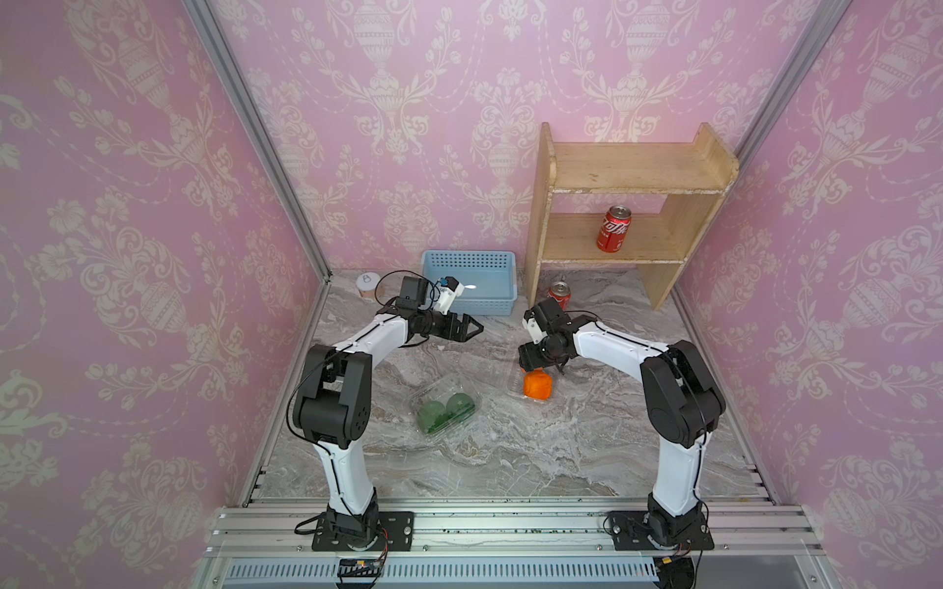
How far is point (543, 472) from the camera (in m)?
0.83
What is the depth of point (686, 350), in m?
0.54
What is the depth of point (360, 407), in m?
0.53
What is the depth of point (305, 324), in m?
1.16
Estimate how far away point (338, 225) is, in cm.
112.4
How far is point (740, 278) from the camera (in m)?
0.97
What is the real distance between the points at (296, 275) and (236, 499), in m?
0.61
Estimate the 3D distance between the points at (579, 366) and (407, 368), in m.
0.47
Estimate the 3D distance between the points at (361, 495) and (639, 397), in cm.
69.9
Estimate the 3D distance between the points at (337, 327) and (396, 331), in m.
0.50
